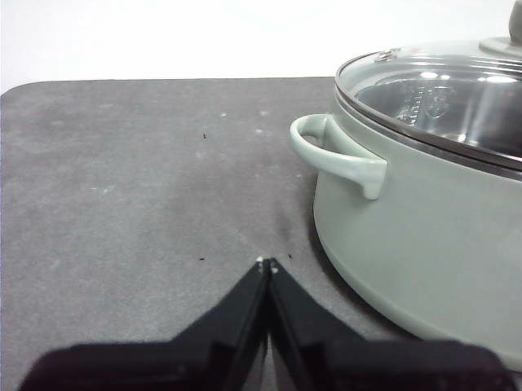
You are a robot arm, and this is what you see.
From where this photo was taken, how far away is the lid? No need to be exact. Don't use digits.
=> three hundred twenty-one millimetres
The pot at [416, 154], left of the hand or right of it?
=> right
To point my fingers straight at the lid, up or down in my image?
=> up
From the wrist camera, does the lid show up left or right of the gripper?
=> right
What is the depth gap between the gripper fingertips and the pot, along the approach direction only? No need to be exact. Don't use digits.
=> sixty-three millimetres
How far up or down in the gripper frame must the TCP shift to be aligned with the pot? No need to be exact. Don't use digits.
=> up: twenty-seven millimetres
